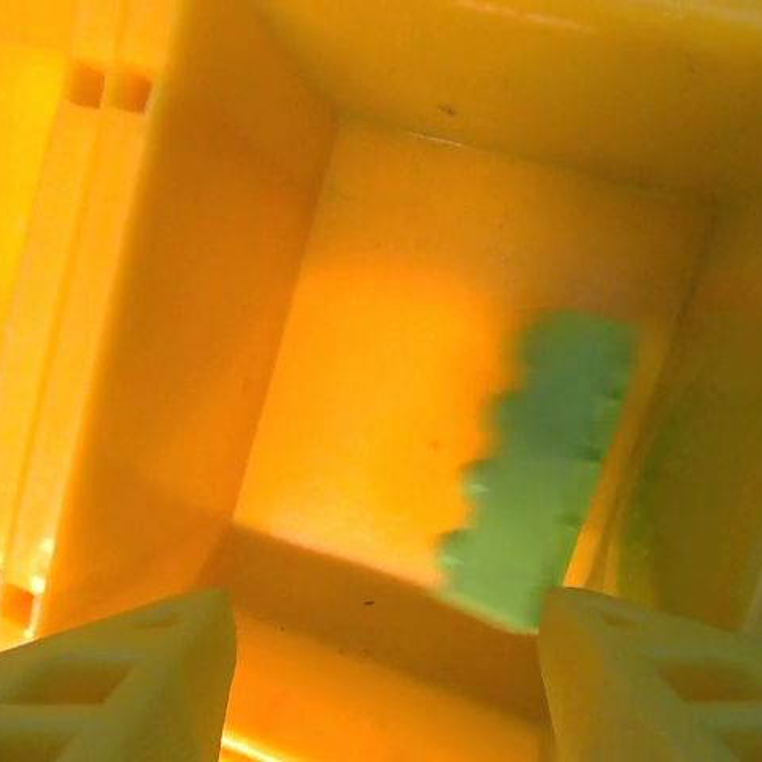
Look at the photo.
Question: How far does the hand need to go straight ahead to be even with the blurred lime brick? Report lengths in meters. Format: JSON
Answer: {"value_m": 0.065}

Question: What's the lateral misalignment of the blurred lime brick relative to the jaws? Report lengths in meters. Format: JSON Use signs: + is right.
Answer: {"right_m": 0.040}

